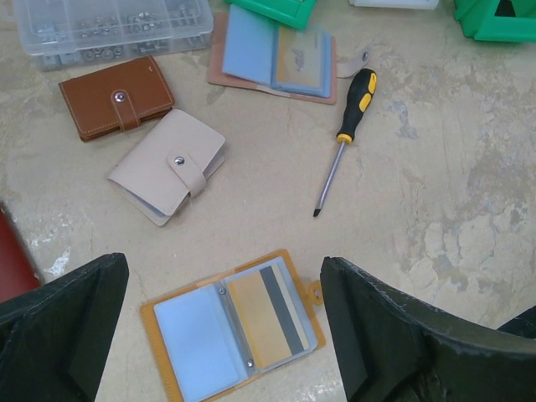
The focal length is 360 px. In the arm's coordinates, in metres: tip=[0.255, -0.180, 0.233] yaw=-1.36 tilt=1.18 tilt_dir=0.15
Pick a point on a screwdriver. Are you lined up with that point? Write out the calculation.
Screwdriver: at (361, 91)
Where the gripper would land if lowered straight down: (202, 301)
Offset right in the picture ≈ 0.177 m
Offset up in the picture ≈ 0.239 m
Picture right, in the arm's axes = (cos(yaw), sin(yaw)) = (cos(-1.36), sin(-1.36)) = (0.209, -0.978)
Picture up, in the arm's axes = (-sin(yaw), cos(yaw)) = (0.978, 0.209)
Move = offset right × picture right + offset up × picture up = 0.177 × (0.209, -0.978) + 0.239 × (0.978, 0.209) = (0.271, -0.123) m
Goal = tip + move = (0.255, -0.180) + (0.271, -0.123) = (0.526, -0.303) m
Distance to move = √(0.271² + (-0.123)²) = 0.298 m
Lined up (within 0.02 m)? 0.298 ≥ 0.02, so no
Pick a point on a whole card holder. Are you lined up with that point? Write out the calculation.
Whole card holder: at (233, 326)
Where the gripper would land if lowered straight down: (202, 301)
Offset right in the picture ≈ 0.030 m
Offset up in the picture ≈ -0.023 m
Picture right, in the arm's axes = (cos(yaw), sin(yaw)) = (cos(-1.36), sin(-1.36)) = (0.209, -0.978)
Picture up, in the arm's axes = (-sin(yaw), cos(yaw)) = (0.978, 0.209)
Move = offset right × picture right + offset up × picture up = 0.030 × (0.209, -0.978) + (-0.023) × (0.978, 0.209) = (-0.016, -0.034) m
Goal = tip + move = (0.255, -0.180) + (-0.016, -0.034) = (0.239, -0.214) m
Distance to move = √((-0.016)² + (-0.034)²) = 0.038 m
Lined up (within 0.02 m)? 0.038 ≥ 0.02, so no
